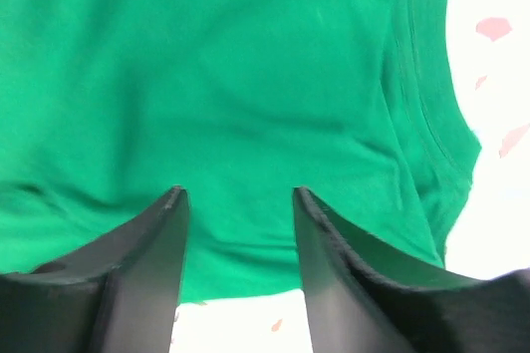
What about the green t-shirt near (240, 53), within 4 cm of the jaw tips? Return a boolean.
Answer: False
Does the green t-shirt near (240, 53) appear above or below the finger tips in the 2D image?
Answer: Above
